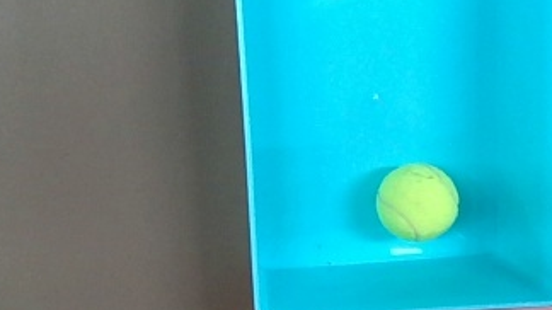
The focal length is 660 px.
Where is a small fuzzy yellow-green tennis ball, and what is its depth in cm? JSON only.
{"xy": [419, 196], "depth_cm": 53.4}
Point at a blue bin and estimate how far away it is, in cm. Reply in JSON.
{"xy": [408, 4], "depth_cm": 55.9}
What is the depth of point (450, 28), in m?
0.56
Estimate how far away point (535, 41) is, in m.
0.51
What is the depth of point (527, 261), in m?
0.55
